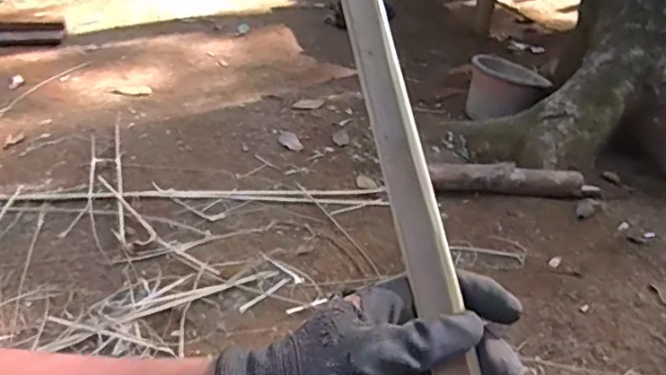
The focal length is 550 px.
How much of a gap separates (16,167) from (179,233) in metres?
0.569

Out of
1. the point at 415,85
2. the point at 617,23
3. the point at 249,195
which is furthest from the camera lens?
the point at 415,85

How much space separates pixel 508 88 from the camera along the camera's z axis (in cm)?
181.3

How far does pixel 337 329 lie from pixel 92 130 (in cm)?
157.6

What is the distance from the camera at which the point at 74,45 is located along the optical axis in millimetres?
2243

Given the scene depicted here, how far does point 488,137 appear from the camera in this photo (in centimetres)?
168.2

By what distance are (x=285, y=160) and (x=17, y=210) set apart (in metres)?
0.689

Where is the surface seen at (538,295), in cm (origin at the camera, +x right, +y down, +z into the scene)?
(40.7, 21.5, 108.9)

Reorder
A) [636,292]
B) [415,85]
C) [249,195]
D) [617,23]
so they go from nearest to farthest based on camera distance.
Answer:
[636,292] < [249,195] < [617,23] < [415,85]

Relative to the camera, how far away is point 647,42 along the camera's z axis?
150.3 centimetres

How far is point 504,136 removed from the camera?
165.5 centimetres

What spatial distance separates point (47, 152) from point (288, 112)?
732mm

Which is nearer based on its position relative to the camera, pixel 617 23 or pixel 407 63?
pixel 617 23

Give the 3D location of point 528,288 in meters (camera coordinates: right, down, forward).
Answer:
(0.395, 0.204, 1.111)

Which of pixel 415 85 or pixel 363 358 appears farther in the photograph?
pixel 415 85

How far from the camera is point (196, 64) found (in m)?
2.134

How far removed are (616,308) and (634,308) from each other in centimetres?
3.5

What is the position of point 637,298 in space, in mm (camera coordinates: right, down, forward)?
(609, 222, 1097)

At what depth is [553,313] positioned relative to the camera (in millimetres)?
1044

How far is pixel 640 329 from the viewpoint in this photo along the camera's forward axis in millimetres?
1013

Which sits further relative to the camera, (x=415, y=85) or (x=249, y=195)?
(x=415, y=85)

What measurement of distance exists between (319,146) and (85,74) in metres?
0.990

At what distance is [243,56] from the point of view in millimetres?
2204
